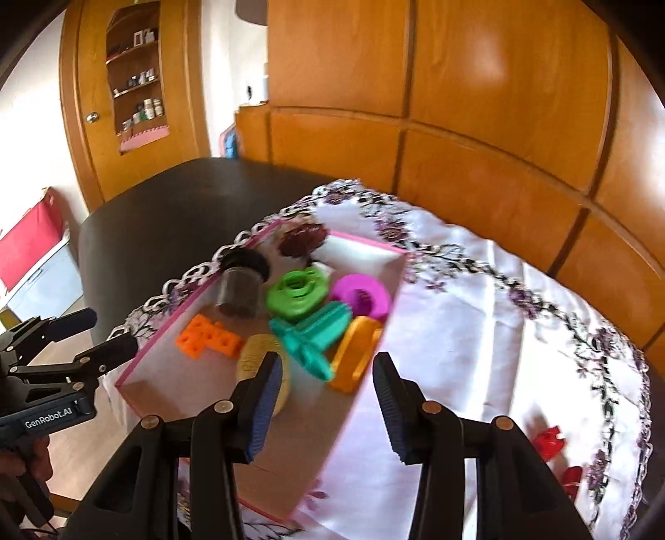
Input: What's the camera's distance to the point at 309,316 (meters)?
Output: 0.235 m.
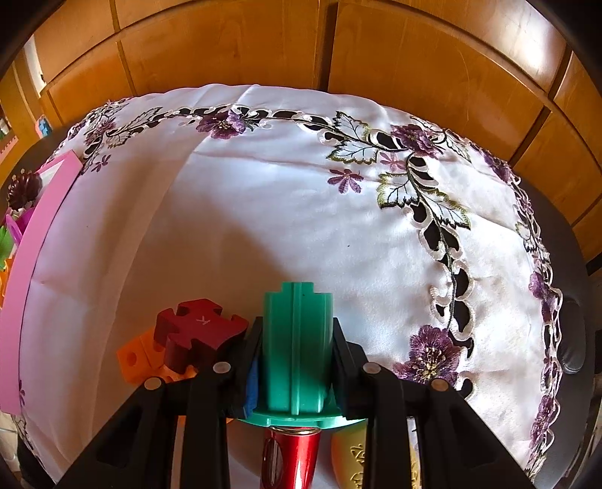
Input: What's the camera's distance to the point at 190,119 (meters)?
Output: 0.206 m.
